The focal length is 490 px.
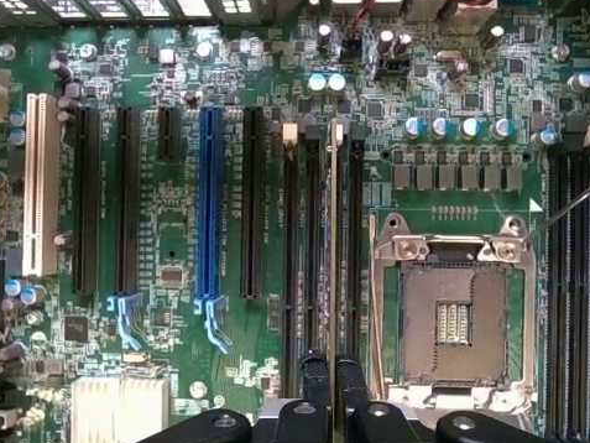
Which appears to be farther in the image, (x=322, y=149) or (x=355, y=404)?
(x=322, y=149)

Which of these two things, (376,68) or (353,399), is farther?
(376,68)

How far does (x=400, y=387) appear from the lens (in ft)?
0.746

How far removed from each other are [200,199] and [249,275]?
4.2 cm

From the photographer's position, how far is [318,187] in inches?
9.06

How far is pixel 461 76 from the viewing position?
0.763 ft

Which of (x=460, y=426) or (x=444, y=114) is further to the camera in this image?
(x=444, y=114)

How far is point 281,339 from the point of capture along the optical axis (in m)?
0.232

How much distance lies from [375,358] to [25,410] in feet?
0.570

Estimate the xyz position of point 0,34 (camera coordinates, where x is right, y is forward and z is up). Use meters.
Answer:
(-0.147, 0.240, 0.094)

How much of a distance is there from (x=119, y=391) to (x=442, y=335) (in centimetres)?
15.3

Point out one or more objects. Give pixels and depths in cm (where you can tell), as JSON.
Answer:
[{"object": "empty processor socket", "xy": [454, 296], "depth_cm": 22.8}, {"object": "ram", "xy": [334, 234]}]

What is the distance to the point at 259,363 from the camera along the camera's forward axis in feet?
0.763

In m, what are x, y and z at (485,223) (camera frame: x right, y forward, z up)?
(0.090, 0.230, -0.001)

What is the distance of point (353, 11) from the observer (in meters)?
0.228

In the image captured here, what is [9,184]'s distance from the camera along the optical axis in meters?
0.237

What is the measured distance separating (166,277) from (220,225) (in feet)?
0.120

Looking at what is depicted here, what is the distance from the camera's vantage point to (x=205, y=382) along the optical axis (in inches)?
9.18
